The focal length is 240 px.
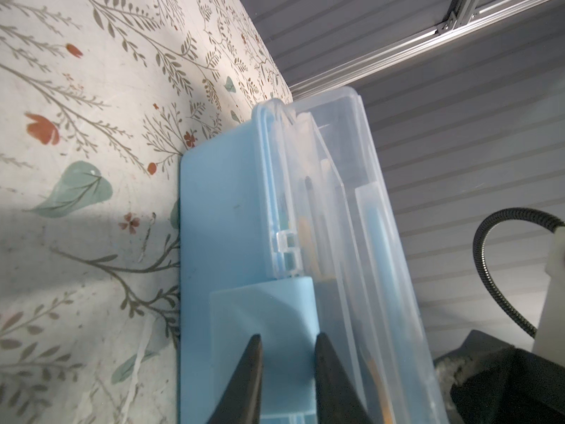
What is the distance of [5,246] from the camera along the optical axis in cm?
8.3

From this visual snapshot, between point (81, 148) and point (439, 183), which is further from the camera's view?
point (439, 183)

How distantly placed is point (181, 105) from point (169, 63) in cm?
3.1

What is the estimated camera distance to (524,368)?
0.129m

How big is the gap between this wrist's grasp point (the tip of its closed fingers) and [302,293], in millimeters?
22

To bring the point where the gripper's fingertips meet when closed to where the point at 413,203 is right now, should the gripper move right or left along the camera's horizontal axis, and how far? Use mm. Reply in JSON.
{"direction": "right", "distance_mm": 344}

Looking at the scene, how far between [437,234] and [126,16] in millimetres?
683

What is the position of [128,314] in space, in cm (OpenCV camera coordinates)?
(-7.4, 4.6, 11.5)

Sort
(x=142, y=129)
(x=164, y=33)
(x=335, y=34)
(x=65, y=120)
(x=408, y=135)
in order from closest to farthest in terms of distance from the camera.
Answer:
(x=65, y=120), (x=142, y=129), (x=164, y=33), (x=335, y=34), (x=408, y=135)

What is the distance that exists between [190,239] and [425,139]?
26.26 inches

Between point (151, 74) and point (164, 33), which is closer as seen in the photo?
point (151, 74)

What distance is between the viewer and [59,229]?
0.322 ft

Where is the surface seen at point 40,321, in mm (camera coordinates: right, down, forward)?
(-86, 36, 87)

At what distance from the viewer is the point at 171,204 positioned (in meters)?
0.157

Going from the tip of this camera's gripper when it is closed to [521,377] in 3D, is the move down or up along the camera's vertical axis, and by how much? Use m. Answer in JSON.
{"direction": "down", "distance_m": 0.035}

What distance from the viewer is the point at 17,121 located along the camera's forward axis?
9.3cm

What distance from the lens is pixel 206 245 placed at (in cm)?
14.3

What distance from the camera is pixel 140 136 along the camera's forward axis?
0.146 metres

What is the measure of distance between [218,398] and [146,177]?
11.5 centimetres

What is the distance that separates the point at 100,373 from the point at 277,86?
0.540m

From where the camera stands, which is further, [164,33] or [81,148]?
[164,33]

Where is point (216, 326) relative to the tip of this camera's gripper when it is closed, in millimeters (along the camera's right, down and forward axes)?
(-30, -5, 9)

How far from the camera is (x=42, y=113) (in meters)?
0.102

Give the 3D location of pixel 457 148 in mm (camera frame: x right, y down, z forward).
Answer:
(443, -149, 590)

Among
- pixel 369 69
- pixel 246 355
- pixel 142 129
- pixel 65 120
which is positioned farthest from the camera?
pixel 369 69

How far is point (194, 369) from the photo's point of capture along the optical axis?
0.423 feet

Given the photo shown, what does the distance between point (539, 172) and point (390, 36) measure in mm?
466
